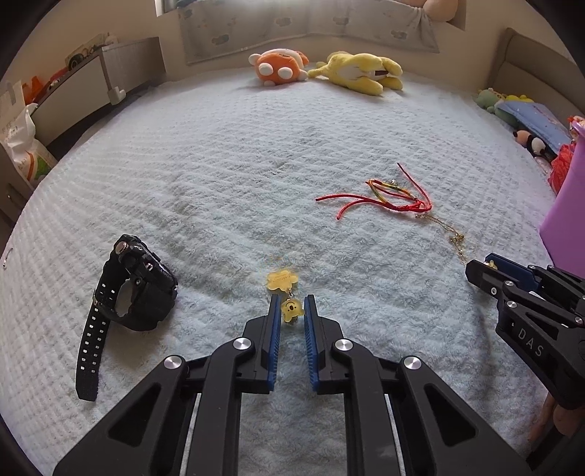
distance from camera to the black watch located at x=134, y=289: 11 cm.
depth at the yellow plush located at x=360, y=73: 40 cm.
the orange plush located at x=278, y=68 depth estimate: 42 cm.
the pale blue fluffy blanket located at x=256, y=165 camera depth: 23 cm.
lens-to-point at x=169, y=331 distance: 13 cm.
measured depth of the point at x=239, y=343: 8 cm.
